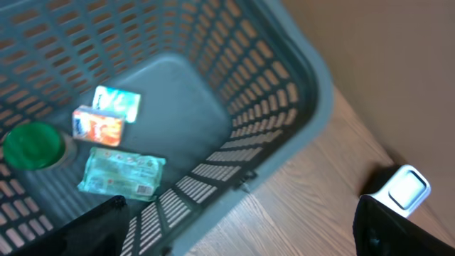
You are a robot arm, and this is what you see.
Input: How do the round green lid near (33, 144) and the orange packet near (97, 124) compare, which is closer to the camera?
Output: the round green lid
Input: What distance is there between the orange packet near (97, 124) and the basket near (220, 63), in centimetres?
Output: 23.4 cm
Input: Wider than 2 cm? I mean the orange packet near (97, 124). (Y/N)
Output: Y
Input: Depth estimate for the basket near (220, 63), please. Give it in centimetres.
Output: 40.5 cm
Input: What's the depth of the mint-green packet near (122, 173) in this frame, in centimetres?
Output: 39.7 cm
